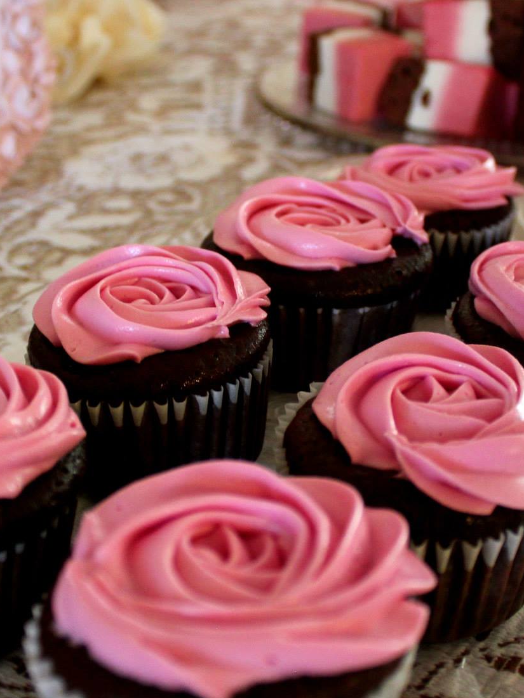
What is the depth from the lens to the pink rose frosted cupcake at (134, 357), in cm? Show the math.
Opposite edges: (112, 247), (112, 492)
Actual size across the line of sight ≈ 6.7 cm
Size in the image = 492 - 247 = 245 px
Focal length ≈ 1510 px
Depth = focal length * actual size / size in the image = 1510 * 6.7 / 245 = 41.3 cm
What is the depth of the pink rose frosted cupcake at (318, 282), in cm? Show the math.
Opposite edges: (407, 199), (277, 391)
Actual size across the line of sight ≈ 7.2 cm
Size in the image = sqrt((407 - 277)^2 + (391 - 199)^2) = 232 px
Depth = focal length * actual size / size in the image = 1510 * 7.2 / 232 = 46.9 cm
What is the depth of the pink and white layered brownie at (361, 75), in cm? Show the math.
Opposite edges: (314, 51), (411, 51)
Actual size across the line of sight ≈ 4.3 cm
Size in the image = 411 - 314 = 97 px
Depth = focal length * actual size / size in the image = 1510 * 4.3 / 97 = 66.9 cm
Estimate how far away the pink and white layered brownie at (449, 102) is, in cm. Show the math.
Opposite edges: (380, 93), (504, 110)
Actual size across the line of sight ≈ 5.3 cm
Size in the image = sqrt((504 - 380)^2 + (110 - 93)^2) = 125 px
Depth = focal length * actual size / size in the image = 1510 * 5.3 / 125 = 64.0 cm
